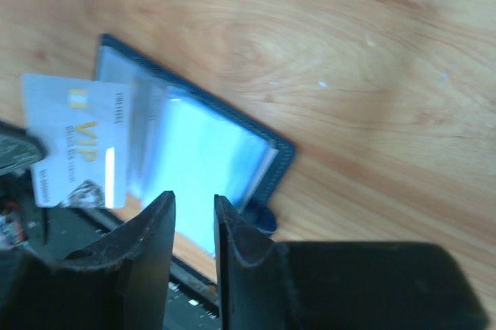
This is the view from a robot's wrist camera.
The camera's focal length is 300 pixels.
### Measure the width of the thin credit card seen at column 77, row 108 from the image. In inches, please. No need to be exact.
2 in

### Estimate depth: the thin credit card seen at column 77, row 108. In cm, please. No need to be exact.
16 cm

